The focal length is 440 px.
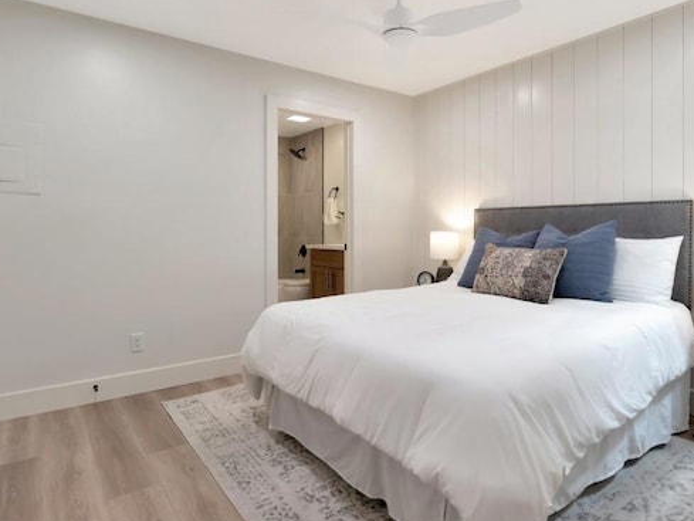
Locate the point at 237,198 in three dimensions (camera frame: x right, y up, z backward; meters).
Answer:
(-0.88, 0.52, -3.67)

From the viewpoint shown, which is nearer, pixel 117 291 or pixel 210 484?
pixel 210 484

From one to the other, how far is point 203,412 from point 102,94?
7.36 ft

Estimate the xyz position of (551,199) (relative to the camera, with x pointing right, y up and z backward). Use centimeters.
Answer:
(166, 49, -339)

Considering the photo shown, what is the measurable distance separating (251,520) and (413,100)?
13.7 ft

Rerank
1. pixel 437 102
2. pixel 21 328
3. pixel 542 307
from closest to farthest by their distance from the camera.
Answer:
pixel 542 307, pixel 21 328, pixel 437 102

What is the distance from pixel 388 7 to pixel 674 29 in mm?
1864

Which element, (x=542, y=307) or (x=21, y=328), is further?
(x=21, y=328)

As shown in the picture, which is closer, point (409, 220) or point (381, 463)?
point (381, 463)

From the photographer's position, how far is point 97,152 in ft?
10.2

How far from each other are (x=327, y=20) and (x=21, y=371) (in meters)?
3.00

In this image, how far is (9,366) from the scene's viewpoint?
2.93m

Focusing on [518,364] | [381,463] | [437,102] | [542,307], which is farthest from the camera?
[437,102]

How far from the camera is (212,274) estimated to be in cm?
358

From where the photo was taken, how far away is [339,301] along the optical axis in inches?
104

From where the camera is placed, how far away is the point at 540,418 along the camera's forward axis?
1.36 metres

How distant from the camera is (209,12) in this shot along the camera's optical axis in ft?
9.64

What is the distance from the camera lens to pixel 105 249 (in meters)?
3.17

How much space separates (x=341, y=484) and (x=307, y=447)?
31 centimetres

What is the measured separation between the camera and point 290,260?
22.5ft

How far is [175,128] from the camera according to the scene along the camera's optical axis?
3389mm

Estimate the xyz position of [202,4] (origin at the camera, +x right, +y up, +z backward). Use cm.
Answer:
(-91, 163, -285)

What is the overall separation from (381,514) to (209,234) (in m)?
2.47
